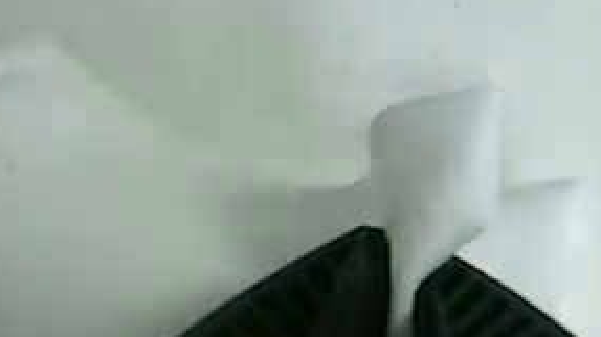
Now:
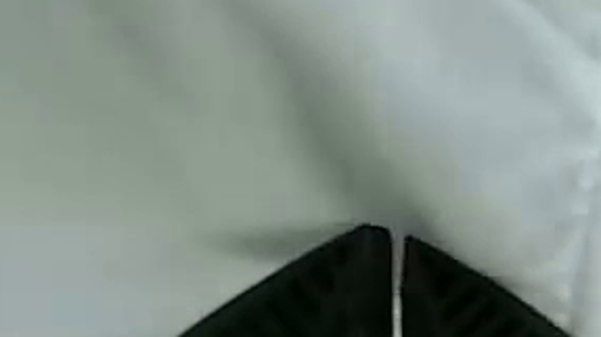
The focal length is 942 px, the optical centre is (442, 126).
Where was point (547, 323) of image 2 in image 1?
on the gripper
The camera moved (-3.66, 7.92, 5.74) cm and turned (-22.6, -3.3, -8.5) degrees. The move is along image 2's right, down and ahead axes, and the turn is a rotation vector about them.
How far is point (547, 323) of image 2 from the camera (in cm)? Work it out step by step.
In image 1: it moves with the camera, so can't triangulate
Depth ≈ 11.1 cm
